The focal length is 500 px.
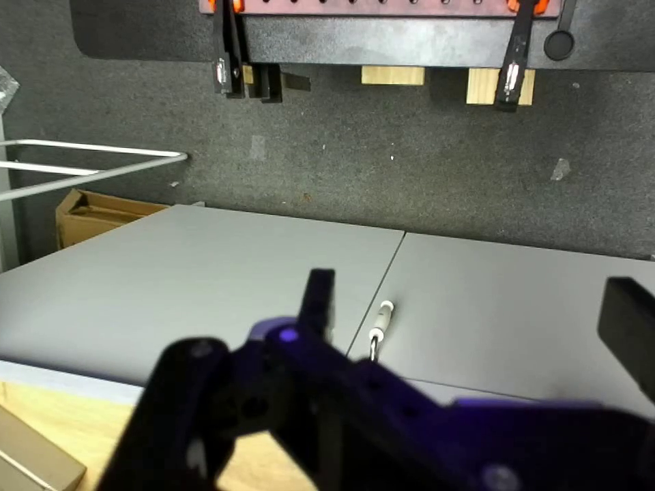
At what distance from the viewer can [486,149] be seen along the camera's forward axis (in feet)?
3.248

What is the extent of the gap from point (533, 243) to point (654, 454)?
1.020 metres

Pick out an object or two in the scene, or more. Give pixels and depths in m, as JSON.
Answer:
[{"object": "light wooden bench", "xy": [54, 406], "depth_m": 0.466}]

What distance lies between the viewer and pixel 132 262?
79.0cm

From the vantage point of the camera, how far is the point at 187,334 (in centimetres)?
57.8

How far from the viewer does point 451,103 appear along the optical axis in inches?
38.84

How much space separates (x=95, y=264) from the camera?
30.39 inches

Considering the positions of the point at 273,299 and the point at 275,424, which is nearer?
the point at 275,424

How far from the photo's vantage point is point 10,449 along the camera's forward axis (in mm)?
456

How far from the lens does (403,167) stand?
3.427ft

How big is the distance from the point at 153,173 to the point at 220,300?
64.7 cm

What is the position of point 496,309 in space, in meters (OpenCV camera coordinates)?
(0.232, 0.089, 0.672)

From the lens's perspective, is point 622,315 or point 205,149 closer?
point 622,315

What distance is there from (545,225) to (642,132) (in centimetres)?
24.5

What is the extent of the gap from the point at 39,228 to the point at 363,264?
903 mm

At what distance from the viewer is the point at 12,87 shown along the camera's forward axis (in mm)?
1246

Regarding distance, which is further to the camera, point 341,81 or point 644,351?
point 341,81

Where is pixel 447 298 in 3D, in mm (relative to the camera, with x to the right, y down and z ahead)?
(172, 75, 701)
